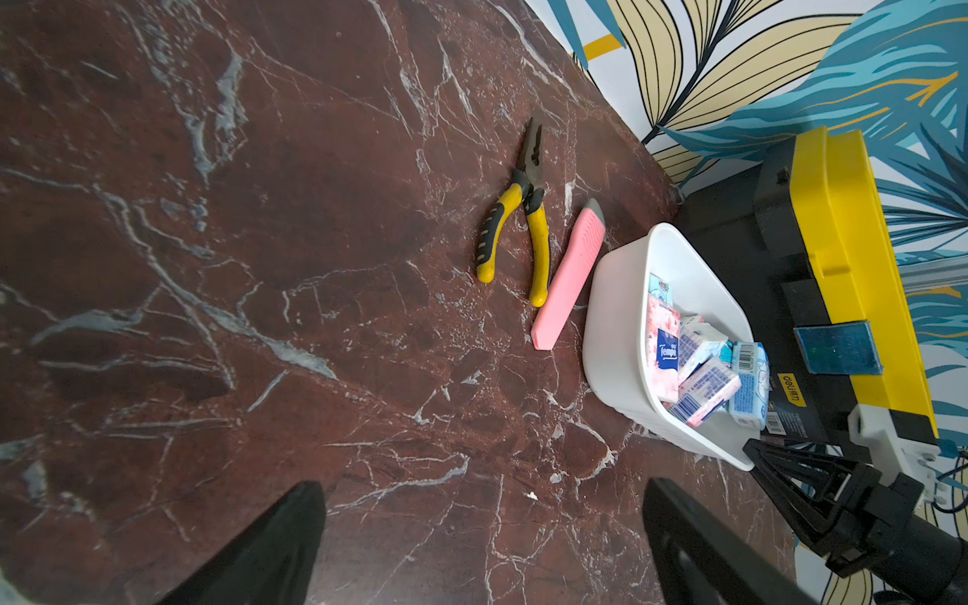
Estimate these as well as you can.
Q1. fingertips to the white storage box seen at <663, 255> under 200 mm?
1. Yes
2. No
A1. 2

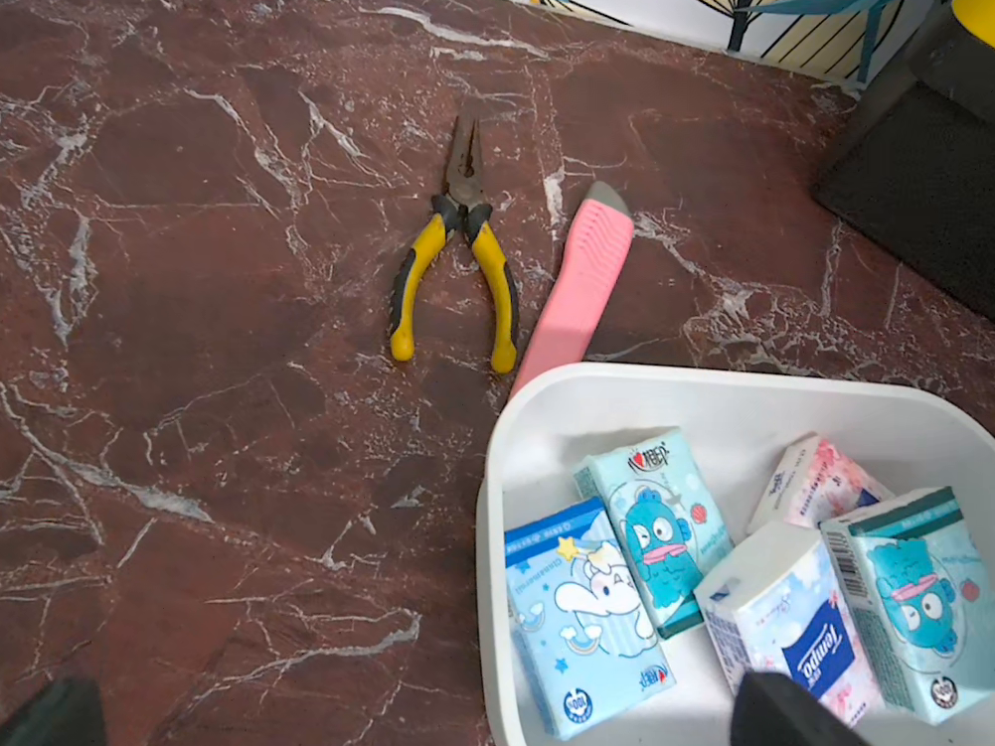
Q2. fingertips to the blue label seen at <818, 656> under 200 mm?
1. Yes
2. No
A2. 2

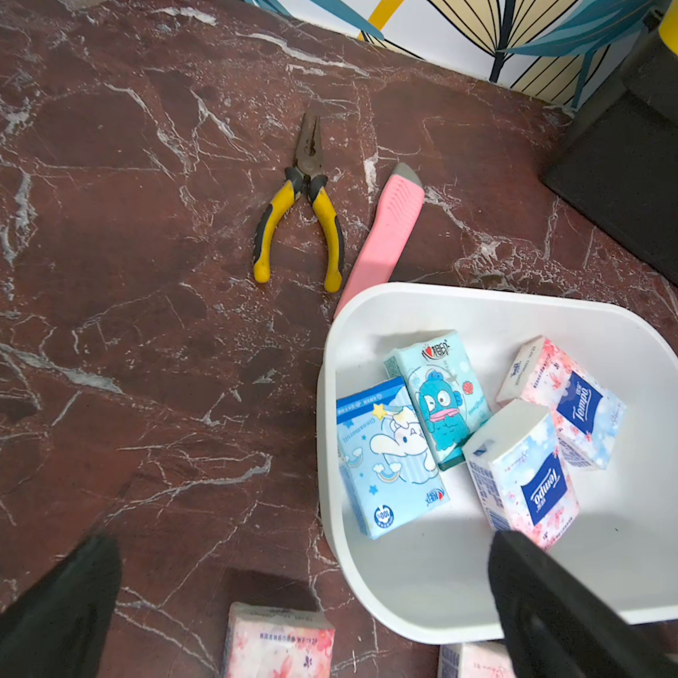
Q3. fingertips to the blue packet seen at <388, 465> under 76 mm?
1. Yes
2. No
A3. 2

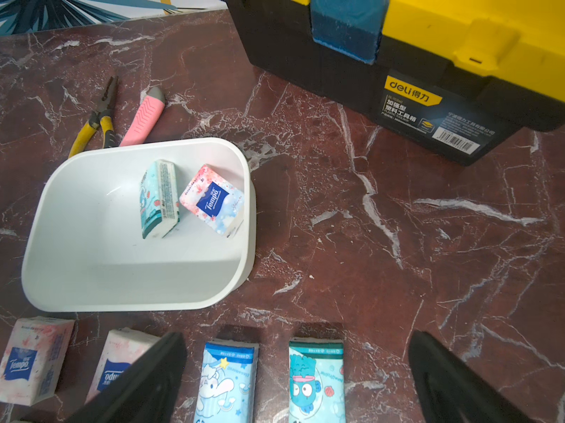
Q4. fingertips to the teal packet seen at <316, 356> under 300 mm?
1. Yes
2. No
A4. 1

